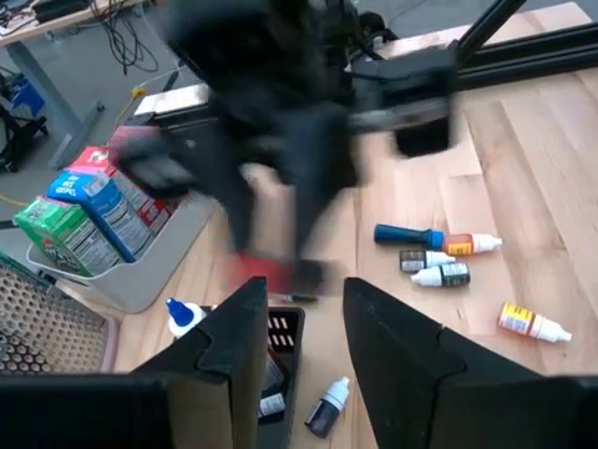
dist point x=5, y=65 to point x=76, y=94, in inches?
20.3in
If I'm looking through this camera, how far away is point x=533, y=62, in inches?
21.3in
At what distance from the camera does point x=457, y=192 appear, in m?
0.446m
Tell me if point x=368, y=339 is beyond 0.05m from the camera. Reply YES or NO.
YES
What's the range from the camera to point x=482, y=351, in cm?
6.7cm
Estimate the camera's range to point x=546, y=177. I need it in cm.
43.3cm
